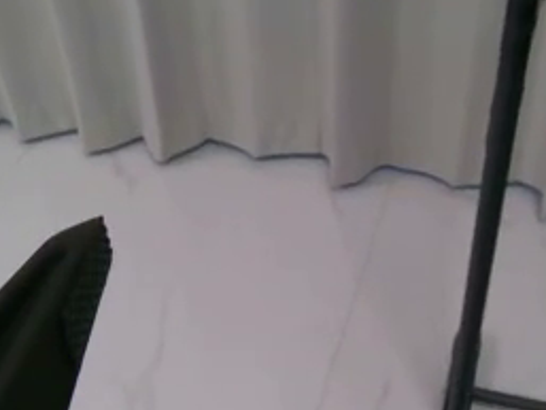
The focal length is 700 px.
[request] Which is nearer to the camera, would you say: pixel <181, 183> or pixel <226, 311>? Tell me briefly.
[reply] pixel <226, 311>
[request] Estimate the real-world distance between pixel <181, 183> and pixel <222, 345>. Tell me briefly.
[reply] Approximately 46.0 cm.
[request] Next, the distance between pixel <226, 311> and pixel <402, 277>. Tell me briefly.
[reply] About 30.6 cm.
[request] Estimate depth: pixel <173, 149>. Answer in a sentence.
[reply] Its depth is about 147.1 cm.
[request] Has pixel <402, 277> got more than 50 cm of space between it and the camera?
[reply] yes
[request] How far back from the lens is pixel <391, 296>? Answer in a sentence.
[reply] That's 112.2 cm.
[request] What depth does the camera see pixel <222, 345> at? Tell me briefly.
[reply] Roughly 104.2 cm.
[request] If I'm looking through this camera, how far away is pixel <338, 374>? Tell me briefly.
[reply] Around 98.7 cm.
